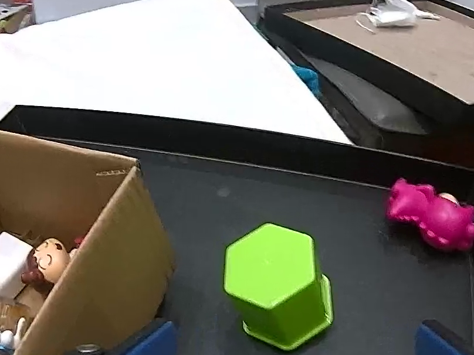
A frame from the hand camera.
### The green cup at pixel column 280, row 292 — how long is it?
68 millimetres.

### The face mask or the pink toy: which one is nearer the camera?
The pink toy.

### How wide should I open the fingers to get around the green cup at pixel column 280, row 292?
46 millimetres.

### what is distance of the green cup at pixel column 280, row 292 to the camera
209 millimetres.

